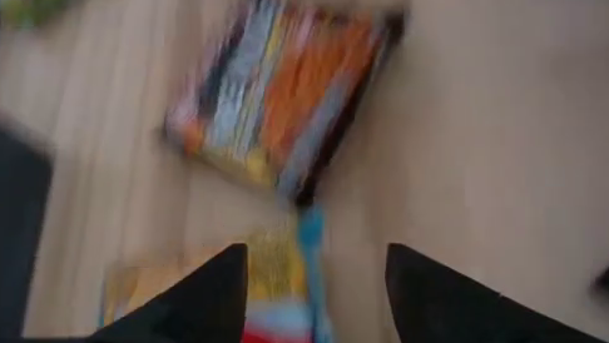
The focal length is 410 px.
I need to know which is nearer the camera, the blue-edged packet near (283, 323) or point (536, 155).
the blue-edged packet near (283, 323)
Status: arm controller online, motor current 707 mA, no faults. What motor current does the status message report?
The reported motor current is 707 mA.
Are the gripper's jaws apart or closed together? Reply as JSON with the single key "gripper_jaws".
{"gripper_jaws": "apart"}
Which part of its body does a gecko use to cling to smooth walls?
A gecko clings to smooth walls with its toe pads, which are covered in tiny hairs.
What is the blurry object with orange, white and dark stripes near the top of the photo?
It looks like a packet, though it is too blurred to tell what it holds.
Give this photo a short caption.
Blurry view of colourful items on a pale surface
